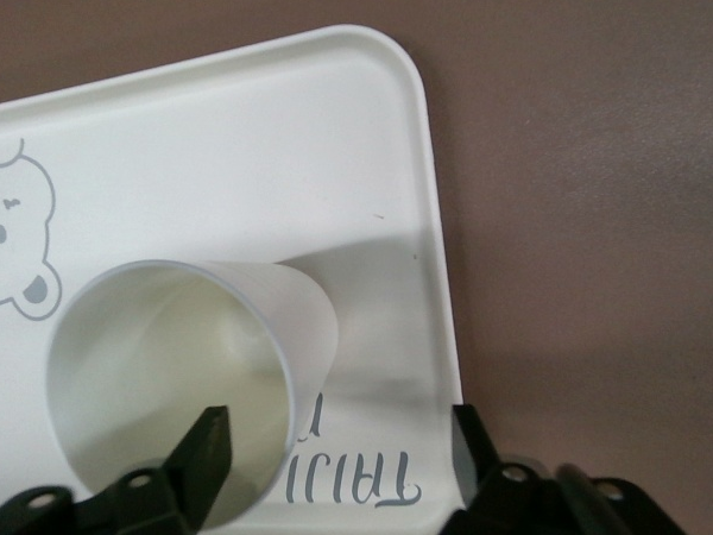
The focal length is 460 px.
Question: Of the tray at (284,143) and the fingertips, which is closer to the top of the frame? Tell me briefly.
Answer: The tray at (284,143) is nearer the top of the frame than the fingertips.

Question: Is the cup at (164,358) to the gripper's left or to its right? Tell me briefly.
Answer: Looks like left.

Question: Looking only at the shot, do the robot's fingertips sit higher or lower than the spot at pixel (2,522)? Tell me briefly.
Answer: In the shot, the robot's fingertips appear higher than the spot at pixel (2,522).

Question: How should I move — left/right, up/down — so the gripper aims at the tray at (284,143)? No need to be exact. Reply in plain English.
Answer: Needs 25 mm left and 102 mm up to point at the tray at (284,143).

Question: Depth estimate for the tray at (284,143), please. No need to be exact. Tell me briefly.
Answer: 199 mm or so.

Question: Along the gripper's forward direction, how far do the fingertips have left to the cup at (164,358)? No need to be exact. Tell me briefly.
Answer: Something like 11 mm.

